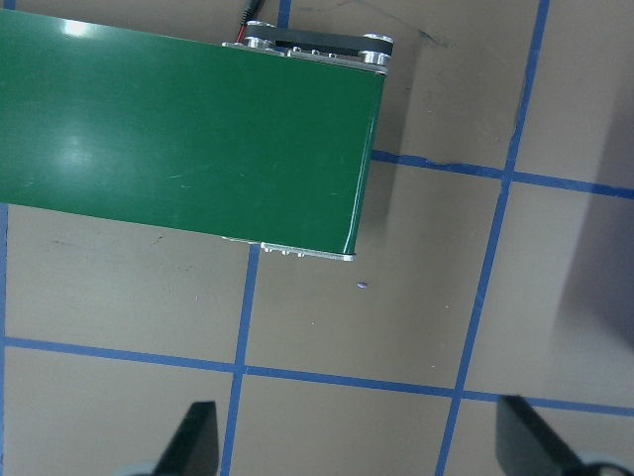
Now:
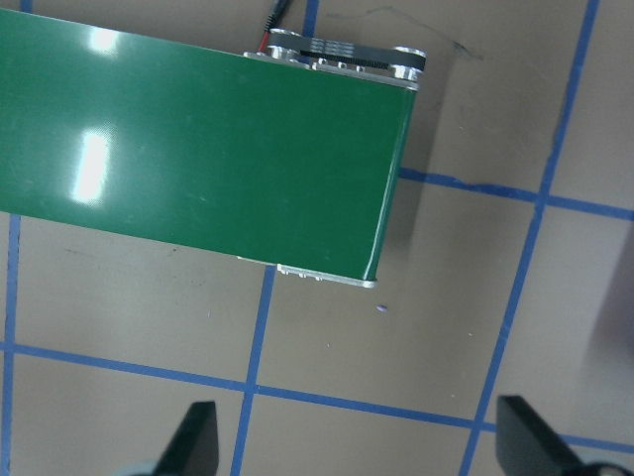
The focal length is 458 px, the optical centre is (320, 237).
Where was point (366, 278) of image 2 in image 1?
[345, 251]
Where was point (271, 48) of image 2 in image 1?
[248, 39]
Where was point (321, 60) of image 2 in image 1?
[295, 49]
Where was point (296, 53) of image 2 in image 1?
[272, 42]
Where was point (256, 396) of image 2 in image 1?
[245, 376]
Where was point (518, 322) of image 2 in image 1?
[491, 293]
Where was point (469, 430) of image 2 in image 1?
[450, 399]
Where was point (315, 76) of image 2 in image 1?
[290, 63]
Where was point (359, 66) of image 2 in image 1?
[331, 53]
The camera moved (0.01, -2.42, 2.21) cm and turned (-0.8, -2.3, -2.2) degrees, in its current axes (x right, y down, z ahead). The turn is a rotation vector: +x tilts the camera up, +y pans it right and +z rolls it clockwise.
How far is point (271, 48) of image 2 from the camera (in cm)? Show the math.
Same point in image 1: (248, 39)
Lens distortion: small
Corrected for the turn = (248, 39) rotated by (0.8, 2.3, 2.2) degrees = (274, 30)
Disparity in y = 30 - 48 = -18 px
Pixels from centre = 30 - 237 = -207 px
Depth = (focal length * move down - pixels from centre * move ahead) / disparity = (458 * (-2.42) - (-207) * 2.21) / (-18) = (-1108.36 - (-457.47)) / (-18) = -650.89 / (-18) = 36.2 cm
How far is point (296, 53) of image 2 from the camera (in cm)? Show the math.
Same point in image 1: (272, 42)
Lens distortion: small
Corrected for the turn = (272, 42) rotated by (0.8, 2.3, 2.2) degrees = (298, 34)
Disparity in y = 34 - 53 = -19 px
Pixels from centre = 34 - 237 = -203 px
Depth = (focal length * move down - pixels from centre * move ahead) / disparity = (458 * (-2.42) - (-203) * 2.21) / (-19) = (-1108.36 - (-448.63)) / (-19) = -659.73 / (-19) = 34.7 cm
